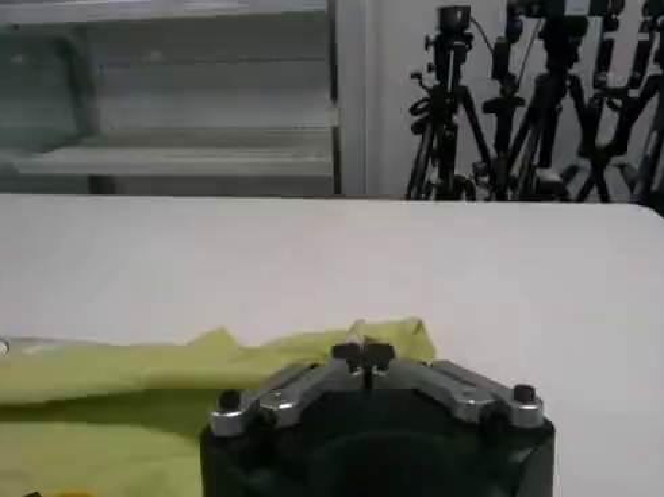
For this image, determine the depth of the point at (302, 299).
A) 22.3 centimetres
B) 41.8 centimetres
B)
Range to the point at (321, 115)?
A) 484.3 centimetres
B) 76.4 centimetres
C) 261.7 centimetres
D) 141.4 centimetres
D)
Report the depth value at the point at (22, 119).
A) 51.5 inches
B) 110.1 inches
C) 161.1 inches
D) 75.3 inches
A)
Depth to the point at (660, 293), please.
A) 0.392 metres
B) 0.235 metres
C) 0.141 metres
A)
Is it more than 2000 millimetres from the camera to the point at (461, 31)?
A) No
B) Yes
A)
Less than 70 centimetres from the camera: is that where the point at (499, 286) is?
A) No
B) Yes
B)
